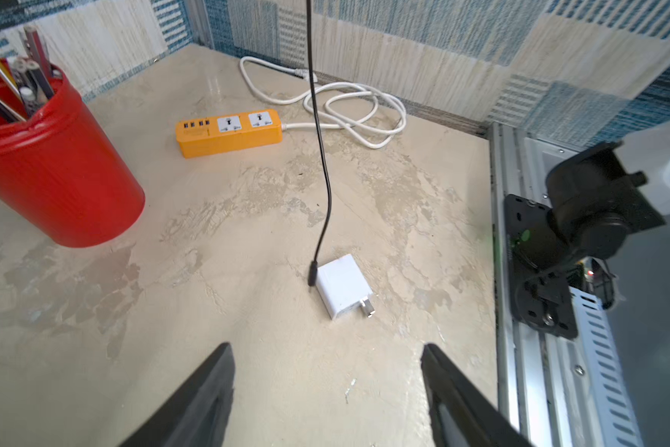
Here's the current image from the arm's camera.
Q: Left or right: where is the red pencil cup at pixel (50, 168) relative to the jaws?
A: left
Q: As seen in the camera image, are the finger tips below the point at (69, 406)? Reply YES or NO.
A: NO
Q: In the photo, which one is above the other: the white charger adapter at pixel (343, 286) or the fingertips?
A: the white charger adapter at pixel (343, 286)
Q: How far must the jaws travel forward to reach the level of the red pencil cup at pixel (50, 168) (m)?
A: 0.159
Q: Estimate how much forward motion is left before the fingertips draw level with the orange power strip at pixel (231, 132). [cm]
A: 35.1
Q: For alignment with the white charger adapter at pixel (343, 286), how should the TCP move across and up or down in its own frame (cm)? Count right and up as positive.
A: +1.3, -10.7
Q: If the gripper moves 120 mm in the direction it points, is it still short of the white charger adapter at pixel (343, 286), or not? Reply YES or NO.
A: YES
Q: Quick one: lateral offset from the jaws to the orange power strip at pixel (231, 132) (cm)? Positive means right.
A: -15.7
